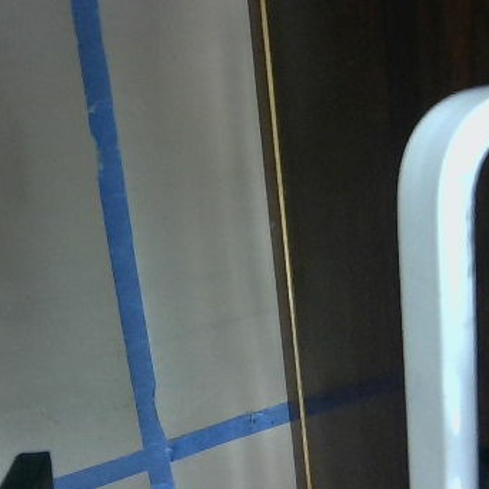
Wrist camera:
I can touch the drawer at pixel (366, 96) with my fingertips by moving 3.8 centimetres to the right, 9.2 centimetres up and 5.0 centimetres forward.
